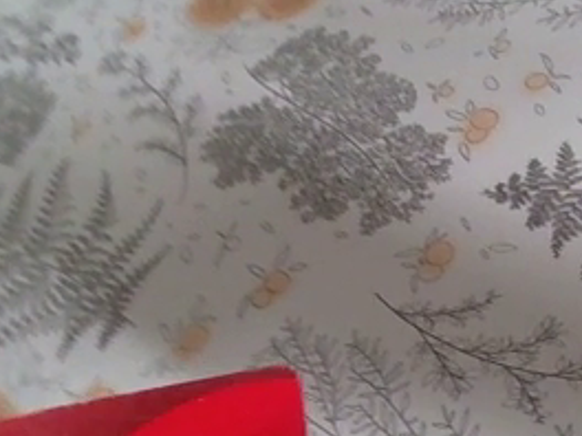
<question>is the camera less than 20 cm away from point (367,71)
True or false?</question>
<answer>false</answer>
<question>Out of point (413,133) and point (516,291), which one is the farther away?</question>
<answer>point (413,133)</answer>
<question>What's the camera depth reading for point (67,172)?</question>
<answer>41.8 cm</answer>
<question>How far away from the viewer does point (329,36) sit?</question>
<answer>39.1 cm</answer>
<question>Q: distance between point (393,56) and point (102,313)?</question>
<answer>15.7 cm</answer>
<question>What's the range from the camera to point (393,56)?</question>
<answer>36.4 cm</answer>
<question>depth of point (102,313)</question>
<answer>34.8 cm</answer>
